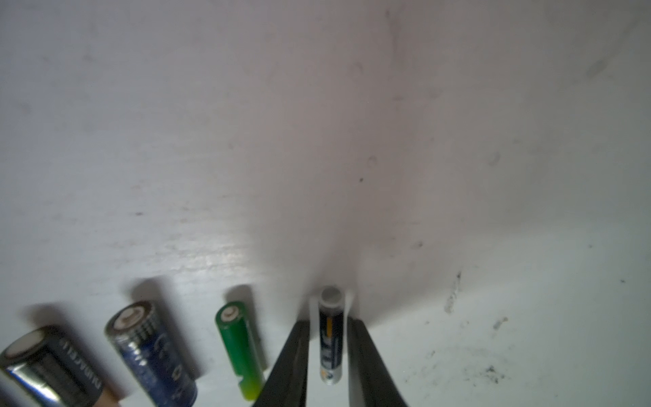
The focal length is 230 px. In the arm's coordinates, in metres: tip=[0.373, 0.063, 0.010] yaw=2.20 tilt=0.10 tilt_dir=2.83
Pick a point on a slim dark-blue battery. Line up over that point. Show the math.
Slim dark-blue battery: at (330, 338)
Spot straight below the gripper: (326, 332)
Error right in the image ≈ 0.001 m
Error up in the image ≈ 0.008 m, after correcting for the viewing angle (in raw pixels, the point is below the landing spot)
Image right, in the arm's axes = (cos(yaw), sin(yaw)) = (cos(2.20), sin(2.20)) = (-0.589, 0.808)
Image up, in the arm's axes = (-sin(yaw), cos(yaw)) = (-0.808, -0.589)
Move = error right × image right + error up × image up = 0.001 × (-0.589, 0.808) + 0.008 × (-0.808, -0.589) = (-0.007, -0.004) m
New position = tip + move = (0.373, 0.063) + (-0.007, -0.004) = (0.366, 0.059) m
Length of the move = √((-0.007)² + (-0.004)²) = 0.008 m
Already lined up (within 0.02 m)? 0.008 < 0.02, so yes
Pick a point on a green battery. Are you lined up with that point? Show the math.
Green battery: at (240, 352)
Spot straight below the gripper: (326, 332)
Error right in the image ≈ -0.032 m
Error up in the image ≈ 0.005 m, after correcting for the viewing angle (in raw pixels, the point is below the landing spot)
Image right, in the arm's axes = (cos(yaw), sin(yaw)) = (cos(2.20), sin(2.20)) = (-0.589, 0.808)
Image up, in the arm's axes = (-sin(yaw), cos(yaw)) = (-0.808, -0.589)
Move = error right × image right + error up × image up = -0.032 × (-0.589, 0.808) + 0.005 × (-0.808, -0.589) = (0.015, -0.029) m
New position = tip + move = (0.373, 0.063) + (0.015, -0.029) = (0.388, 0.034) m
Length of the move = √(0.015² + (-0.029)²) = 0.033 m
Lined up (within 0.02 m)? 0.033 ≥ 0.02, so no
